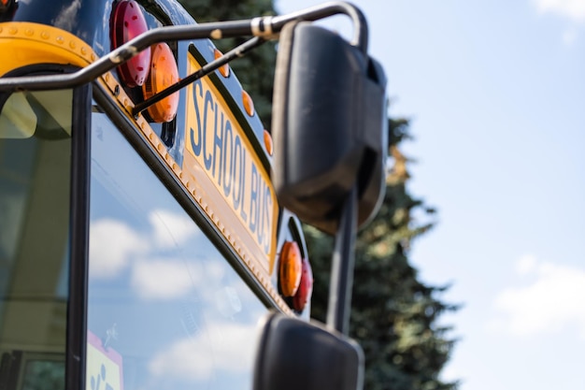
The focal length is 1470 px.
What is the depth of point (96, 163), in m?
2.858
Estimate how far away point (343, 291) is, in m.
2.341
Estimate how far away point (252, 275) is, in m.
3.858
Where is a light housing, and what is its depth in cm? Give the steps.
Position in the image: (162, 82)
Endpoints: (162, 43), (162, 122)
Size in pixels = 122 - 43 = 79 px
True size ≈ 16.4 cm
Distance = focal length · true size / size in pixels = 1470 · 16.4 / 79 = 305.2 cm
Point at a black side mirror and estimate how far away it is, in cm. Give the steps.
Position in the image: (328, 126)
Endpoints: (319, 27), (334, 233)
Size in pixels = √((334 - 319)² + (233 - 27)²) = 207 px
True size ≈ 33.6 cm
Distance = focal length · true size / size in pixels = 1470 · 33.6 / 207 = 238.6 cm
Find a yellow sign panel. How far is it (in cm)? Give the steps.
Position in the image: (230, 168)
Endpoints: (189, 58), (271, 269)
Size in pixels = √((271 - 189)² + (269 - 58)²) = 226 px
True size ≈ 56.0 cm
Distance = focal length · true size / size in pixels = 1470 · 56.0 / 226 = 364.2 cm
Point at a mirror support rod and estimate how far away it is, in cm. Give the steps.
Position in the image: (342, 266)
Endpoints: (336, 329), (355, 185)
Size in pixels = √((355 - 336)² + (329 - 185)²) = 145 px
True size ≈ 23.2 cm
Distance = focal length · true size / size in pixels = 1470 · 23.2 / 145 = 235.2 cm
